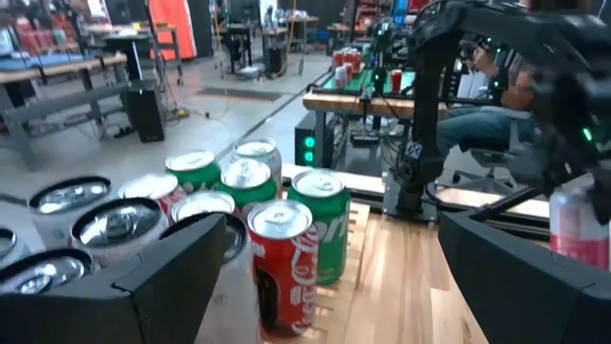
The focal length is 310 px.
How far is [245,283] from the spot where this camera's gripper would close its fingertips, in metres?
0.103

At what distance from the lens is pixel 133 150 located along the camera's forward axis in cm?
305.6

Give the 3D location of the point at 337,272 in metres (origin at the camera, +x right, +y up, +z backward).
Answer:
(0.034, -0.110, -0.347)

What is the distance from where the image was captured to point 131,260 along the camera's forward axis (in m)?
0.070

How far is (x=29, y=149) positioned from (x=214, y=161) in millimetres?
3276

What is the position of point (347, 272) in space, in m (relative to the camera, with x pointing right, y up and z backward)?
(0.049, -0.118, -0.370)

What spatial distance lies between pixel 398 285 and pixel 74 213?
0.516 meters

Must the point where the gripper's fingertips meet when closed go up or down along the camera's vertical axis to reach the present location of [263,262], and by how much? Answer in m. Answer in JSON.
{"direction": "down", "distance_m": 0.050}

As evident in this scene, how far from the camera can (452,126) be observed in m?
1.828

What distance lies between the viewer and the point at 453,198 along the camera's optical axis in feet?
2.645

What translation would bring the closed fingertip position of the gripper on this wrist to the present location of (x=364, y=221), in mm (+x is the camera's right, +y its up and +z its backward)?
(75, -51, -354)

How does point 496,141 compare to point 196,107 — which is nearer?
point 496,141

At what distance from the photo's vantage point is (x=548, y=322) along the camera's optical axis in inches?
2.54

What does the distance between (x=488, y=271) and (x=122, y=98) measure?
13.280 feet

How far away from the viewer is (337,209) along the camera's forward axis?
29.9cm

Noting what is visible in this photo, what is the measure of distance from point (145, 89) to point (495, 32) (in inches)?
135.83

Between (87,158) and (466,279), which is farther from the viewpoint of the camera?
(87,158)

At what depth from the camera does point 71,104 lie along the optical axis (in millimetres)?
3027

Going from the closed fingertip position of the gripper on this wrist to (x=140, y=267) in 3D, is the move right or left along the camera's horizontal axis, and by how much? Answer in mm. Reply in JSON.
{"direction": "left", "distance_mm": 46}

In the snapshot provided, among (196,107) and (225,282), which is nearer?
(225,282)

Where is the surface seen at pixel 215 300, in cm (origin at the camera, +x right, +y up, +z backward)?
(-5.3, -7.3, -17.8)

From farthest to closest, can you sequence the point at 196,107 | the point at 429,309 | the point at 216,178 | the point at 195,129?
the point at 196,107, the point at 195,129, the point at 429,309, the point at 216,178

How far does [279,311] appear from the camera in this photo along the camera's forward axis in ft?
0.871

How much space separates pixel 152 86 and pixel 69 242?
3.576 meters

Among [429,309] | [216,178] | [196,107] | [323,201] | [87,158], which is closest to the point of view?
[323,201]

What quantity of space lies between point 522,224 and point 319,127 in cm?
129.7

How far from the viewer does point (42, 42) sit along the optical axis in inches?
115.79
